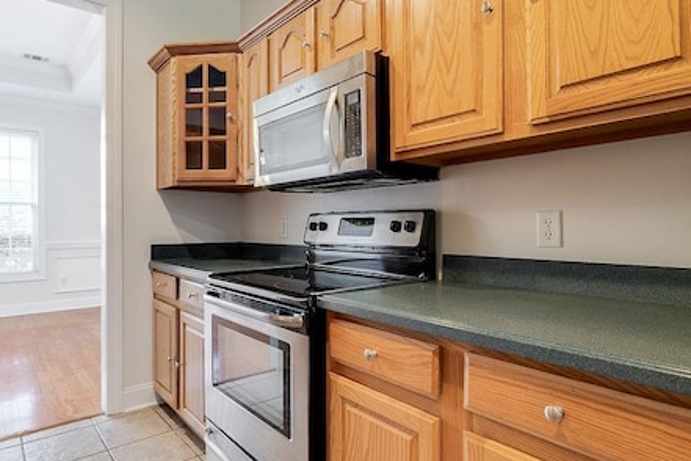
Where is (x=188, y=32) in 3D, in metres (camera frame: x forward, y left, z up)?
(2.77, 1.04, 1.30)

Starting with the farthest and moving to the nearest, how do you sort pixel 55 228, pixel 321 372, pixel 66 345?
pixel 55 228 → pixel 66 345 → pixel 321 372

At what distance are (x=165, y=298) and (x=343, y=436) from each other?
60.7 inches

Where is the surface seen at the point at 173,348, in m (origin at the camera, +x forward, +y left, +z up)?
(2.28, 0.95, -0.65)

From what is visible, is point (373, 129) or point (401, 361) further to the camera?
point (373, 129)

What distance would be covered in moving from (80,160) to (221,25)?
3.53 meters

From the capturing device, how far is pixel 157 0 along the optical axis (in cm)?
263

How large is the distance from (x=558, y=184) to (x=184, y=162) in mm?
1907

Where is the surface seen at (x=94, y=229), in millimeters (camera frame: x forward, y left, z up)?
(5421, 3316, 10)

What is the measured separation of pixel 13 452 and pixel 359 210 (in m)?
2.03

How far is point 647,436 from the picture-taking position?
74cm

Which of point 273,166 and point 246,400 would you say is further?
point 273,166

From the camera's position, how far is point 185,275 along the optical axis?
2.11 m

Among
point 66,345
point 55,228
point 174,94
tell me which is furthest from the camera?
point 55,228

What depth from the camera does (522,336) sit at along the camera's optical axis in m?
0.88

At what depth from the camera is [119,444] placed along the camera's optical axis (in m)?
2.06

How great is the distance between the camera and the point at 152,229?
260 centimetres

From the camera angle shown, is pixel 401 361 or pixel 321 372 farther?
pixel 321 372

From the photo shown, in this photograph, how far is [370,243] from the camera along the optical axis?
6.27 feet

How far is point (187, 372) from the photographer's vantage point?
2.13 meters

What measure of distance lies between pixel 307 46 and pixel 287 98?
0.79 ft

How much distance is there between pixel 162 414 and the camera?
2431mm

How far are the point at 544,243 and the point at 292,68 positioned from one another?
1.30 m
